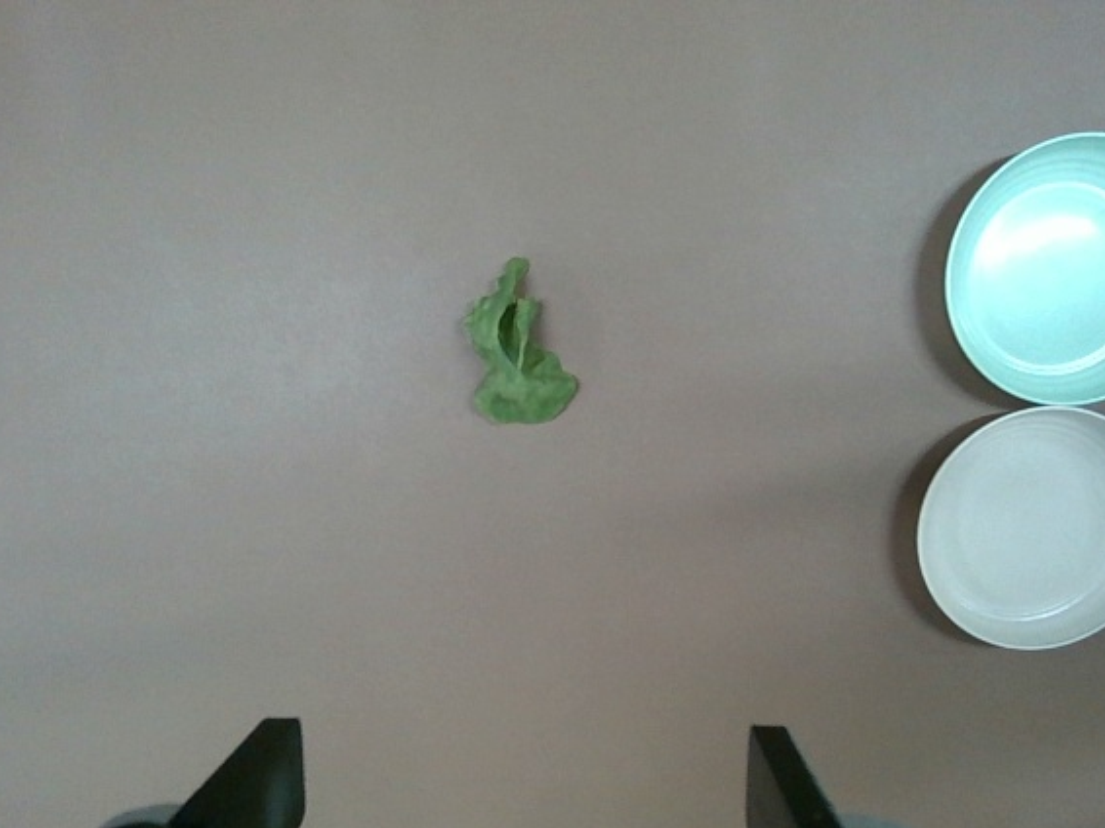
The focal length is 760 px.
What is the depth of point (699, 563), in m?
0.624
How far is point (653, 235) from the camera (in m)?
0.582
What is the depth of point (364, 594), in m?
0.628
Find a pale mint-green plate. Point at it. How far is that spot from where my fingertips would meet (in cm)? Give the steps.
Where the fingertips would meet: pixel (526, 763), depth ≈ 16.4 cm
Pale mint-green plate: pixel (1068, 278), depth ≈ 57.9 cm
Ahead = object depth − fingertip depth = 57.9 − 16.4 = 41.5 cm
Right of the fingertips ≈ 39.2 cm
Down from the fingertips ≈ -21.6 cm
Straight-line distance = √(ahead² + right² + down²) = √(41.5² + 39.2² + (-21.6)²) = 61.0 cm
